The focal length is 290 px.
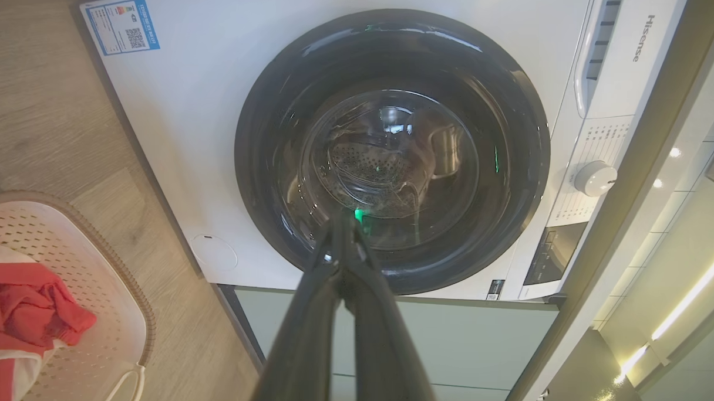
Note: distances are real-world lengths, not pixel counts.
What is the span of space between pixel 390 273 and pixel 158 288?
0.47 m

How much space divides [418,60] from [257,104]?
0.714 ft

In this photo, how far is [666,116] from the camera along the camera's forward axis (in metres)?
0.39

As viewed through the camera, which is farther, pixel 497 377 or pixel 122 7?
pixel 497 377

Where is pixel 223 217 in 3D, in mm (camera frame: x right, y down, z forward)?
(-261, 34, 555)

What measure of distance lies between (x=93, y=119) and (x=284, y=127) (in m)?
0.32

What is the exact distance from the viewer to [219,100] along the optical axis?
42.0 centimetres

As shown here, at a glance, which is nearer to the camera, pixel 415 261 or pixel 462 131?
pixel 462 131

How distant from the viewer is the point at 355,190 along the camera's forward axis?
19.98 inches

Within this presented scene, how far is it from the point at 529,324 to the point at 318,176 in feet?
2.00

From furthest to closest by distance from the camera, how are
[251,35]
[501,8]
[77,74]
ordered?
[77,74] > [251,35] > [501,8]

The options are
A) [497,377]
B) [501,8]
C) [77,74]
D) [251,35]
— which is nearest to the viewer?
[501,8]

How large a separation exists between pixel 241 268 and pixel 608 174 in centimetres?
71.3

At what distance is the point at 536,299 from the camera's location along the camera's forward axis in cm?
66.3

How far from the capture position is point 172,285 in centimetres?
61.4

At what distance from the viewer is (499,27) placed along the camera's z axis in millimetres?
335

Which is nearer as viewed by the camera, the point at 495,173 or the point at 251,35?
the point at 251,35

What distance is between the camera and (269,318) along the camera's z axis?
761 millimetres

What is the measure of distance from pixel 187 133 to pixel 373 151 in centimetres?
30.7

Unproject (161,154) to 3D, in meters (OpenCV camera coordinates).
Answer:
(-0.348, -0.082, 0.494)

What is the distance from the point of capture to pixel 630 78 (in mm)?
370

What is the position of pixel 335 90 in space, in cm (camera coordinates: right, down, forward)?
(-3.0, -15.2, 39.0)

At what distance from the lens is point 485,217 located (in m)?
0.48
